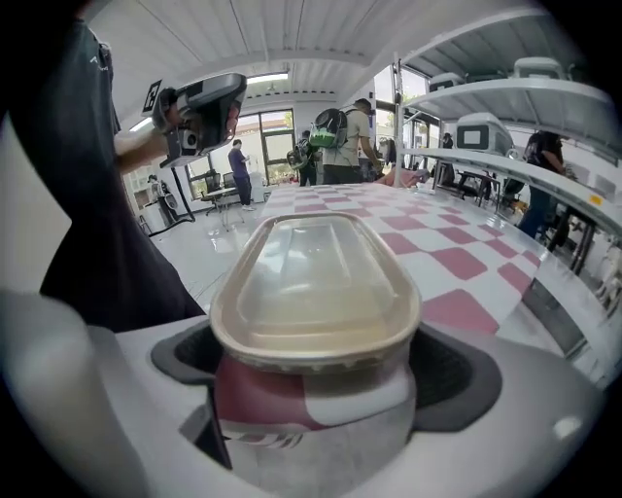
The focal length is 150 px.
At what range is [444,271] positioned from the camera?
149 mm

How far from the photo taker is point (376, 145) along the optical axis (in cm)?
410.5

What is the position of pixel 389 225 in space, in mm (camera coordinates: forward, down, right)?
(274, -46, 157)

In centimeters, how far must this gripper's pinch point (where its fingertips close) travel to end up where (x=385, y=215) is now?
31.2

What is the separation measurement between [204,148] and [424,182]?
2.27 metres

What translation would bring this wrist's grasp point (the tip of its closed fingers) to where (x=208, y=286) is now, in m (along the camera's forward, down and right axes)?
(1.276, 0.370, -1.120)

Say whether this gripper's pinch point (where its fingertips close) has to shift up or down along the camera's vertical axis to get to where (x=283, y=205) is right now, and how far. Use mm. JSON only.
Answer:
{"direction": "up", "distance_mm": 181}

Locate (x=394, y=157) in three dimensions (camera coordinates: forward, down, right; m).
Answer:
(4.190, -3.133, 2.847)

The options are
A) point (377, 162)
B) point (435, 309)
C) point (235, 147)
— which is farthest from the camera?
point (235, 147)

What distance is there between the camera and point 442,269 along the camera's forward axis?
15.2 cm

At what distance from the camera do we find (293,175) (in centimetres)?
417.6

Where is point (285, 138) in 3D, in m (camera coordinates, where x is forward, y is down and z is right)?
(3.703, -3.223, -0.777)

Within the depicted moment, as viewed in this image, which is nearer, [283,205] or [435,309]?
[435,309]

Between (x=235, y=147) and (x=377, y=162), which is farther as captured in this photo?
(x=235, y=147)

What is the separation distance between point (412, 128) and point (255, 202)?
611.1cm

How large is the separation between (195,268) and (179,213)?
358.8 centimetres

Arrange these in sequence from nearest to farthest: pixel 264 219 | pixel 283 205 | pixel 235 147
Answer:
1. pixel 264 219
2. pixel 283 205
3. pixel 235 147

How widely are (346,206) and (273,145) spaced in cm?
463.0

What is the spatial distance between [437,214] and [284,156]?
4.69m

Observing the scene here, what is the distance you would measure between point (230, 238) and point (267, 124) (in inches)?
141.19

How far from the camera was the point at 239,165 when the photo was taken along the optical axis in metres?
3.00

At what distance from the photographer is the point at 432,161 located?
4.24m

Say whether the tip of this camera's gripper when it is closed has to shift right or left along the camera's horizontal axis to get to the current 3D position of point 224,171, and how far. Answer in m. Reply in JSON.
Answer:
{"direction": "left", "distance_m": 2.598}

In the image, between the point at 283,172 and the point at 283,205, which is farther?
the point at 283,172

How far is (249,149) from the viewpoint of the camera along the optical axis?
3.69 metres

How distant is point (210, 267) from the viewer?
165.0 cm

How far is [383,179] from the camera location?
2.14m
